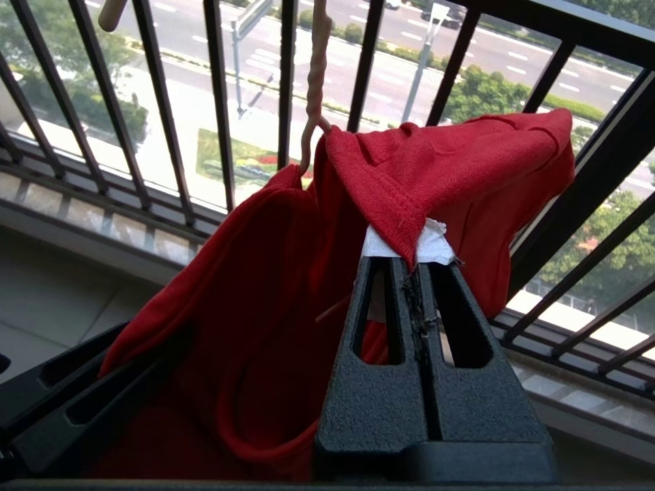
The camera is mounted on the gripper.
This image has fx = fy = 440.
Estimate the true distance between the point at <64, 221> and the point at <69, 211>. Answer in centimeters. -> approx. 3.5 cm
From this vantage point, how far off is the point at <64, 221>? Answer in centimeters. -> approx. 134.6 cm
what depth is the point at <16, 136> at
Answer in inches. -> approx. 54.8 in
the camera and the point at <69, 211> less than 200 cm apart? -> yep
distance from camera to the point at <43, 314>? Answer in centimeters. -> approx. 147.8 cm
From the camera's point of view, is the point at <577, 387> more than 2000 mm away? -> nope
